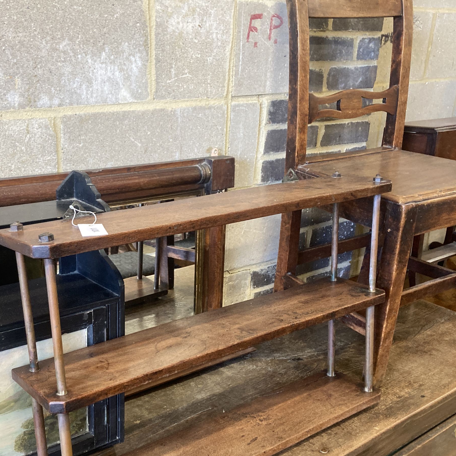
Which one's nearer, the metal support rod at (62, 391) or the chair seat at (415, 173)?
metal support rod

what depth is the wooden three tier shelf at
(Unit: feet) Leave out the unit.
5.0

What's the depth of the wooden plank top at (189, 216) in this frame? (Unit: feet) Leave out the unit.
4.8

